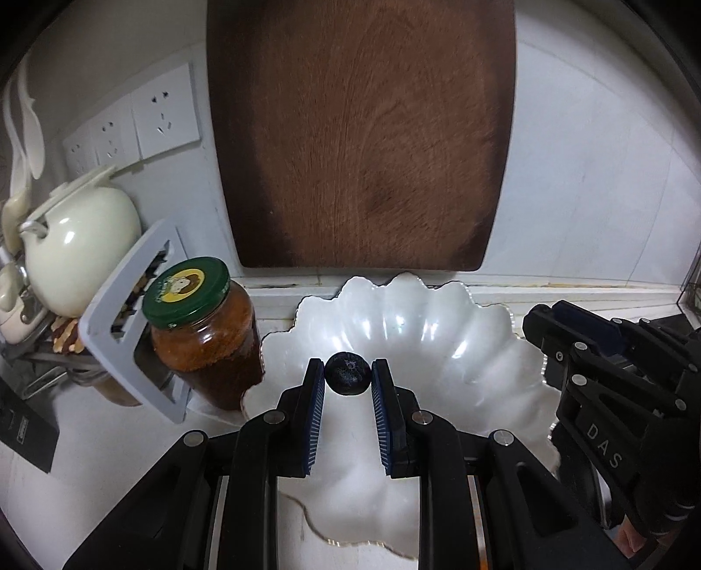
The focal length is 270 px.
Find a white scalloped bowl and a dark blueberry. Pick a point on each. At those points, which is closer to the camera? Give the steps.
White scalloped bowl: at (460, 351), depth ~ 28.9 cm
Dark blueberry: at (347, 375), depth ~ 11.8 cm
Comparison: 11.8 < 28.9
Closer to the camera: dark blueberry
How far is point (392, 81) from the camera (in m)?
0.159
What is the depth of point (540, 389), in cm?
20.0
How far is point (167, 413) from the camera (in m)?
0.208
